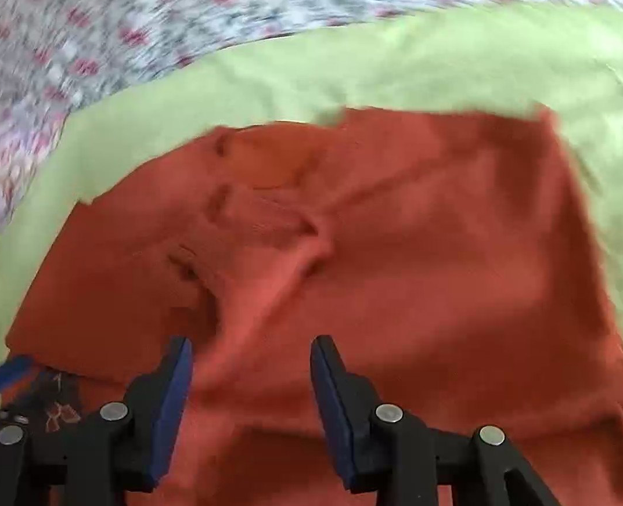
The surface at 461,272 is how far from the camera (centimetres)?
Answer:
18.0 cm
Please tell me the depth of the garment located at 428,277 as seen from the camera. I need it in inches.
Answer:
7.3 in
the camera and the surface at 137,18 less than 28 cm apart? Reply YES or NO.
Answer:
NO
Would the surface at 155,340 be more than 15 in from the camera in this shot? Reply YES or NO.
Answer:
NO
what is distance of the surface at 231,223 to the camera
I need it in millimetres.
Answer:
269 mm
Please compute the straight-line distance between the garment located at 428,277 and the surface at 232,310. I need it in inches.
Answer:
4.3 in
